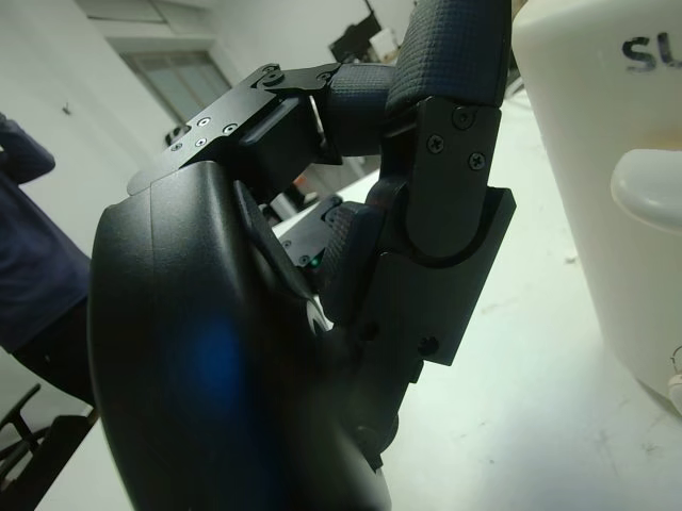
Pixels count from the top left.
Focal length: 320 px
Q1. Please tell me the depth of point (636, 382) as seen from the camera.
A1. Roughly 0.146 m from the viewpoint.

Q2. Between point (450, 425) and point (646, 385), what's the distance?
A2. roughly 0.096 m

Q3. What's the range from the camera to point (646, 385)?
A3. 0.142 m.

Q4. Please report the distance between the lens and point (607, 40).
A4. Maybe 0.068 m.

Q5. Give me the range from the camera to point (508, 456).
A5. Somewhere near 0.156 m.

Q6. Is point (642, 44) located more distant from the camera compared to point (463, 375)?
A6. No.

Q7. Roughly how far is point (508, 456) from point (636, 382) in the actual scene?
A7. Close to 0.070 m.

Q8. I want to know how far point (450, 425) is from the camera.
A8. Maybe 0.185 m.

